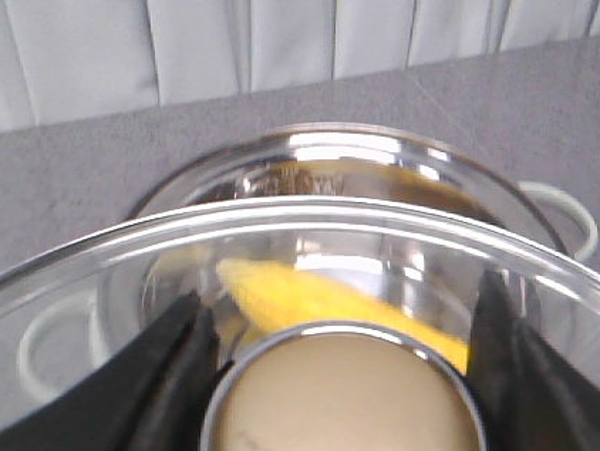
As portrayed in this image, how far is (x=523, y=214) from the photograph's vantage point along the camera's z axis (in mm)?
381

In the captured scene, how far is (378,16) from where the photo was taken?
0.742 meters

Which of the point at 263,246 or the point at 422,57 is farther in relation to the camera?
the point at 422,57

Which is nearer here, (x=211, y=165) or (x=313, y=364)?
(x=313, y=364)

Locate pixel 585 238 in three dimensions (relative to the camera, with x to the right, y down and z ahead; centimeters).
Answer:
(16.2, 0.7, 38.7)

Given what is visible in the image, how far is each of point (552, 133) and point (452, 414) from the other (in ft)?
2.137

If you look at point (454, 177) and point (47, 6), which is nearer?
point (454, 177)

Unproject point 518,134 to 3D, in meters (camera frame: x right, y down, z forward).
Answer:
(0.221, -0.092, 0.691)

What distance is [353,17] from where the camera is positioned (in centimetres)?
73.3

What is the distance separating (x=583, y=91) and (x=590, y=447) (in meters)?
0.759

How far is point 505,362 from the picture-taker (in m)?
0.103

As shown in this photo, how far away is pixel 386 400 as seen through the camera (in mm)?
98

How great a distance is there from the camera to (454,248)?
19.8 centimetres

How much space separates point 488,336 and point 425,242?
9.0 centimetres

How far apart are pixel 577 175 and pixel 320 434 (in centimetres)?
60.4

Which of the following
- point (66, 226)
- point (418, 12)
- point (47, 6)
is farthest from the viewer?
point (418, 12)

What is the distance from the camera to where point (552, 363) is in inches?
3.68

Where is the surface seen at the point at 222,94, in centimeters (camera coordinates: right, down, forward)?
(-8.1, -13.7, 73.6)

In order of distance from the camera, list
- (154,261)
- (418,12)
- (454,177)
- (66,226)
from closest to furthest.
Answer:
(154,261)
(454,177)
(66,226)
(418,12)

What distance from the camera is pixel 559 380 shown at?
0.089m

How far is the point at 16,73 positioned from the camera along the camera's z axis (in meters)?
0.647

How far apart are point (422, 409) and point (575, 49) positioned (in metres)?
0.845

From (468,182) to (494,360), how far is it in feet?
1.033
